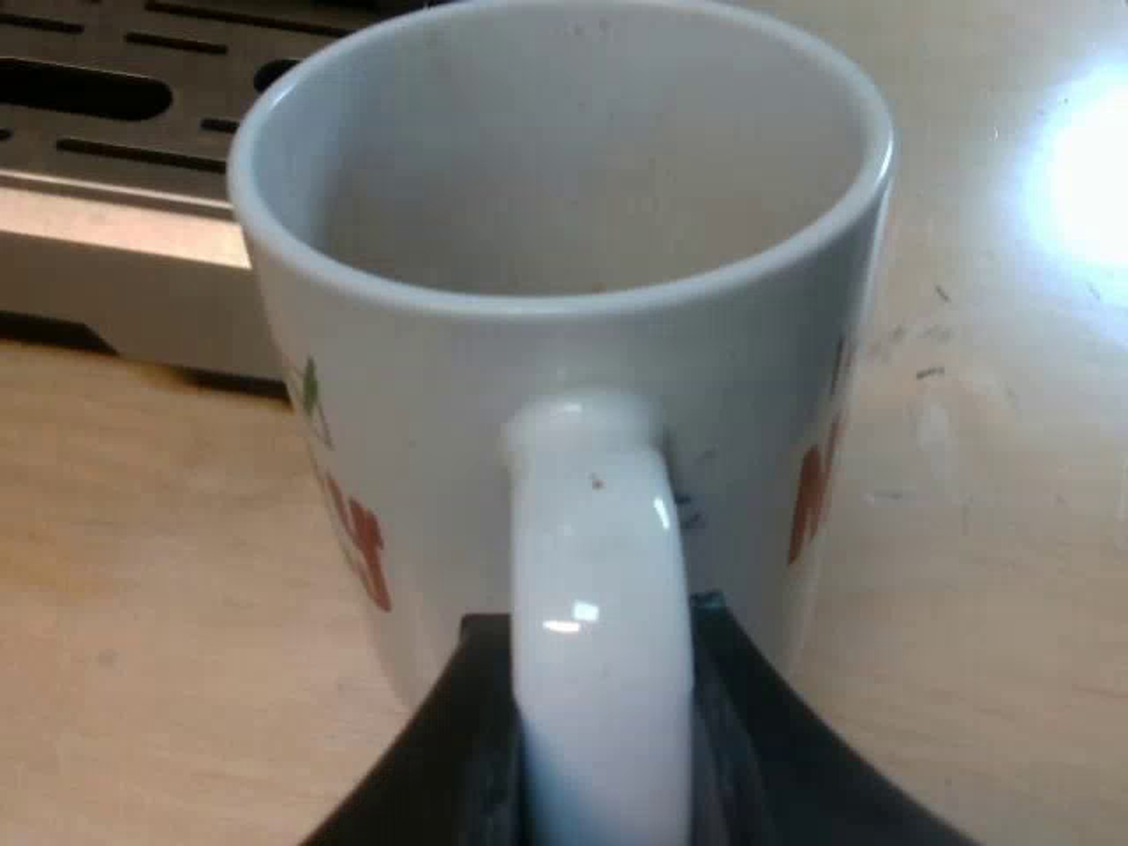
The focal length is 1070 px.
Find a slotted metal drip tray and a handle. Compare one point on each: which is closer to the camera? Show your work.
Slotted metal drip tray: pixel (106, 106), depth ≈ 30.3 cm
Handle: pixel (591, 600), depth ≈ 9.5 cm
Depths: 9.5 < 30.3
Answer: handle
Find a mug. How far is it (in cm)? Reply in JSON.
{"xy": [564, 265], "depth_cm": 18.9}
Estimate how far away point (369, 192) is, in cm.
16.4
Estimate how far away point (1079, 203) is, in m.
0.406
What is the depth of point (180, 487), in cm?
29.2
